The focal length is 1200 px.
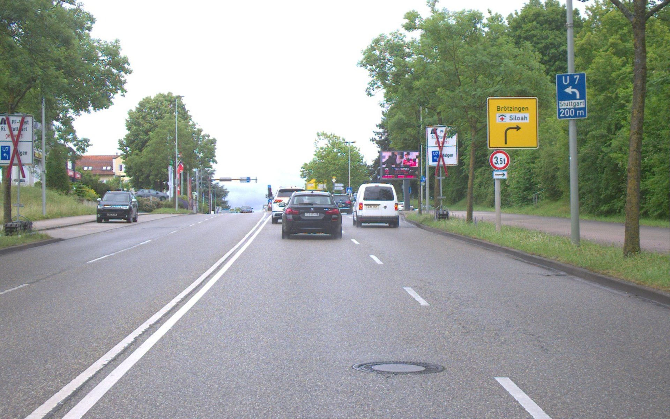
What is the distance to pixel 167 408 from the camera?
8288mm

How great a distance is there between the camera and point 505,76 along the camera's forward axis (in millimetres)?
39948

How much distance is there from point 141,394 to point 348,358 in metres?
2.46

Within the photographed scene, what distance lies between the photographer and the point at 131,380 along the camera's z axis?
30.9 ft

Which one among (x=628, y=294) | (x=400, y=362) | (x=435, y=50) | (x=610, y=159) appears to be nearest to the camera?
(x=400, y=362)

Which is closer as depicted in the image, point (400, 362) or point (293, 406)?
point (293, 406)

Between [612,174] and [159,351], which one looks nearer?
[159,351]

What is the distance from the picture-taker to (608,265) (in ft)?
68.3

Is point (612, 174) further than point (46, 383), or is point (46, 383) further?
point (612, 174)

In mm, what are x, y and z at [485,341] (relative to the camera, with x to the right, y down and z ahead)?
(1539, 1362, 12049)

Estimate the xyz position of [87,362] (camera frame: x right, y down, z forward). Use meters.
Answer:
(-2.14, 1.36, 10.41)

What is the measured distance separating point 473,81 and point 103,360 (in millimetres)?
32916

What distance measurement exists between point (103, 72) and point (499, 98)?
12.6 metres

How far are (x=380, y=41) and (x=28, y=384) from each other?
42642mm

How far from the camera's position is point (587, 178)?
5439cm

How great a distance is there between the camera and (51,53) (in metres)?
32.8

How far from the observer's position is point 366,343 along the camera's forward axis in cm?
1184

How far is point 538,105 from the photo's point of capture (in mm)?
35155

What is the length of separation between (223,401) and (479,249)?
70.1 ft

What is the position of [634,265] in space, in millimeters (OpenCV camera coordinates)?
(5034, 1003, 19946)

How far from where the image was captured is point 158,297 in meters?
16.9

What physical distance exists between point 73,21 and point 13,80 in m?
4.43

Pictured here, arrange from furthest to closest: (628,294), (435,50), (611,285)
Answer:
(435,50) > (611,285) > (628,294)
